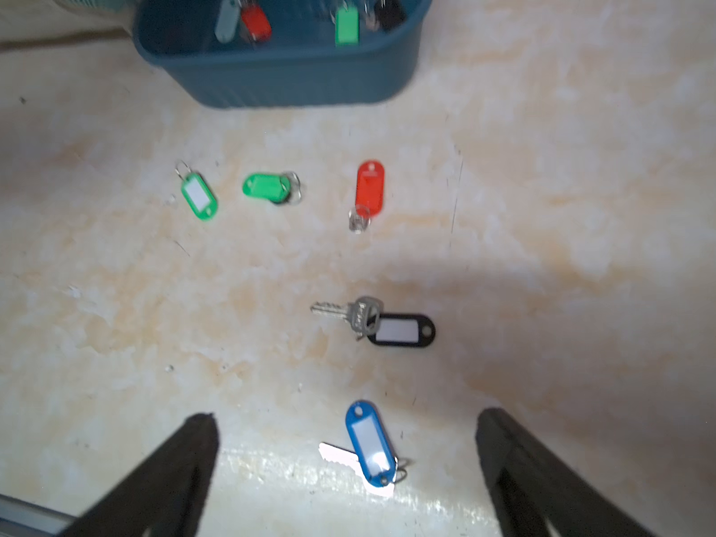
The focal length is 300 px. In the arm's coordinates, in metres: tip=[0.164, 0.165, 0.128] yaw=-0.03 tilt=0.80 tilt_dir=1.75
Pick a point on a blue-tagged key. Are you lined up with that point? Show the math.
Blue-tagged key: pixel (370, 439)
Going straight down, the gripper lands at: (382, 399)
Offset right in the image ≈ -0.008 m
Offset up in the image ≈ -0.022 m
Image right, in the arm's axes = (cos(yaw), sin(yaw)) = (cos(-0.03), sin(-0.03)) = (1.000, -0.030)
Image up, in the arm's axes = (-sin(yaw), cos(yaw)) = (0.030, 1.000)
Move = offset right × image right + offset up × image up = -0.008 × (1.000, -0.030) + (-0.022) × (0.030, 1.000) = (-0.009, -0.022) m
Goal = tip + move = (0.164, 0.165) + (-0.009, -0.022) = (0.155, 0.143) m
Length of the move = √((-0.009)² + (-0.022)²) = 0.024 m
Lined up (within 0.02 m)? 0.024 ≥ 0.02, so no
